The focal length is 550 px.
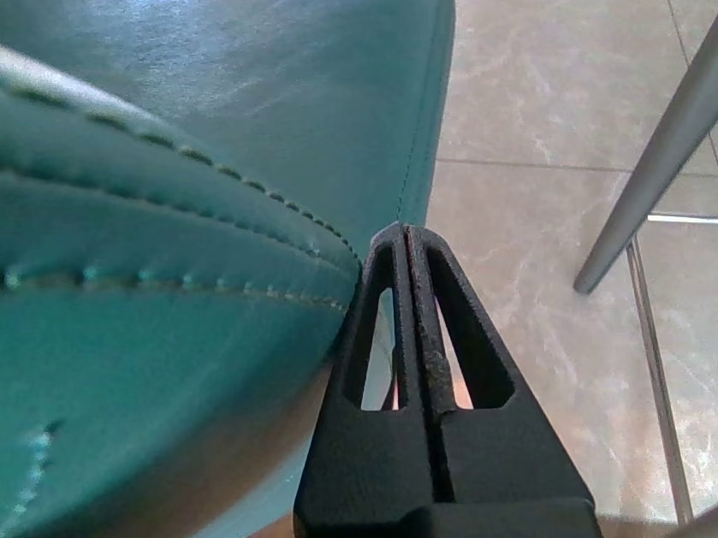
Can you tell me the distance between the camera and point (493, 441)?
74 millimetres

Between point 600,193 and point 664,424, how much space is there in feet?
1.57

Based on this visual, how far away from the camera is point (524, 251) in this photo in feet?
3.09

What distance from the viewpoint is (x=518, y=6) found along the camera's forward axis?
1.32 metres

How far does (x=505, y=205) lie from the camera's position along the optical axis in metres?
1.00

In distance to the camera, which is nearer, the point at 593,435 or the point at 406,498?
the point at 406,498

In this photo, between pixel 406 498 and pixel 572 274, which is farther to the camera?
pixel 572 274

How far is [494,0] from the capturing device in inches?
52.59

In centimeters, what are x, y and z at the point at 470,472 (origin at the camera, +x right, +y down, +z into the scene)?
(1.4, 2.6, 7.0)

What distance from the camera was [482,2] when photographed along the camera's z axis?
133.5 centimetres

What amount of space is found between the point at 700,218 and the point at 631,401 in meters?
0.37

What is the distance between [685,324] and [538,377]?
25.6 centimetres

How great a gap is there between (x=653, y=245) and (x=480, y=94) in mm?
467

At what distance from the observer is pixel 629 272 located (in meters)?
0.90

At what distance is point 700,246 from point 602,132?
0.29 metres

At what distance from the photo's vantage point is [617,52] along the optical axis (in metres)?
1.20

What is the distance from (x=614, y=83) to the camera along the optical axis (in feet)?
3.78

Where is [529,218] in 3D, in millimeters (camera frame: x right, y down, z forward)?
(304, -90, 978)

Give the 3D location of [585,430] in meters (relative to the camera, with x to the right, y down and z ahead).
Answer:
(0.321, 0.229, 0.775)

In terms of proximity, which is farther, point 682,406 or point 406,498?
point 682,406

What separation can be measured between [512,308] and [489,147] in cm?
35.7
